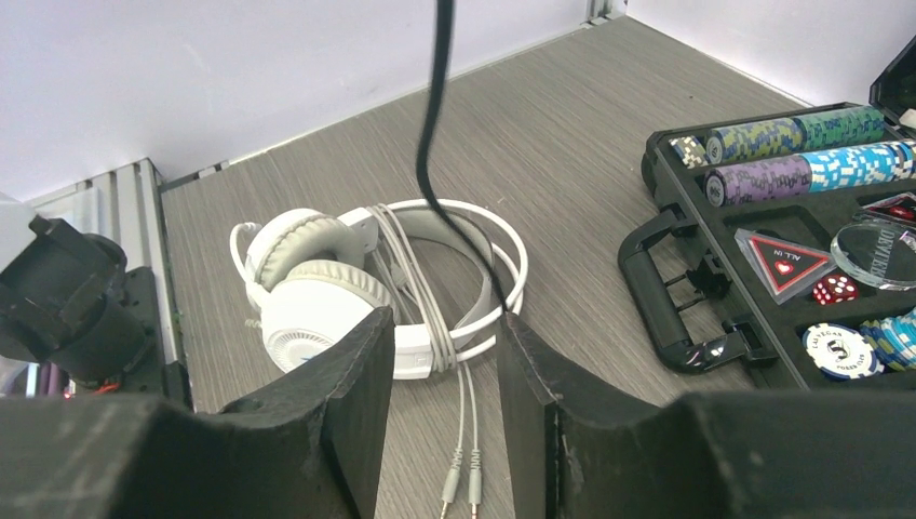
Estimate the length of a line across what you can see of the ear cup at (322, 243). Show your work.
Real size ≈ 8.1 cm
Edge pixels: (262, 259), (358, 235)
Apparent size = sqrt((358 - 262)^2 + (259 - 235)^2) = 99 px
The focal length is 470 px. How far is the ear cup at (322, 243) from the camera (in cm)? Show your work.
Depth = focal length * real size / apparent size = 470 * 8.1 / 99 = 38.5 cm
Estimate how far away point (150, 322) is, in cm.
42.4
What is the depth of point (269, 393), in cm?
8.4
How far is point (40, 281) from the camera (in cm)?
29.9
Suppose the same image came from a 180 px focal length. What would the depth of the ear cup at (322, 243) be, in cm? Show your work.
Depth = focal length * real size / apparent size = 180 * 8.1 / 99 = 14.7 cm
